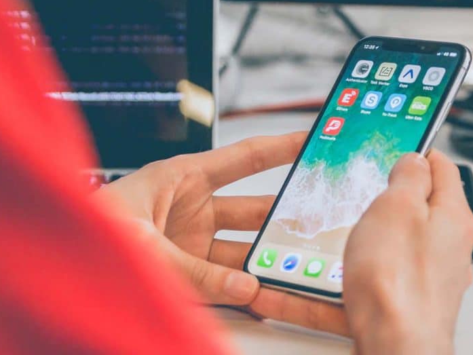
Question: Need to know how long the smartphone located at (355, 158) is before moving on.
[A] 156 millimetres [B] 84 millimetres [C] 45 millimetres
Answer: A

